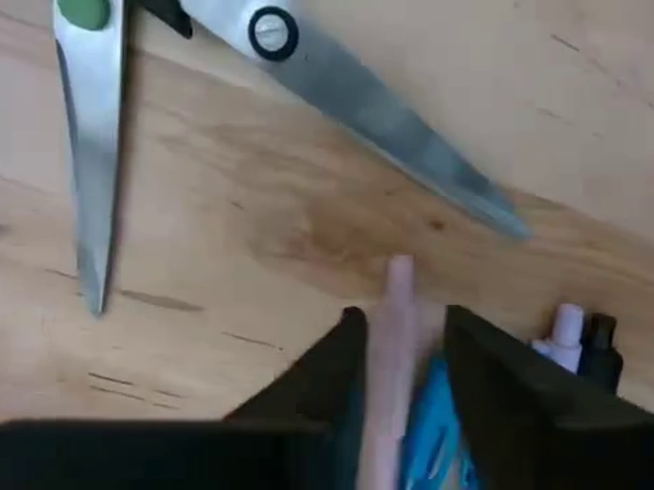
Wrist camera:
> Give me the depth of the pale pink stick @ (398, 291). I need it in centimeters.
approx. 12.1 cm
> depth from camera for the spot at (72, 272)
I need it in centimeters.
approx. 13.0 cm
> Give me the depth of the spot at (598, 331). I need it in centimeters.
approx. 11.6 cm
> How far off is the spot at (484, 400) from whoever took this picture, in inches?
approx. 3.0 in
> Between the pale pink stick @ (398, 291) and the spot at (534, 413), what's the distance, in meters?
approx. 0.064 m
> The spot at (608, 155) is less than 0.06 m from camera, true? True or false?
false
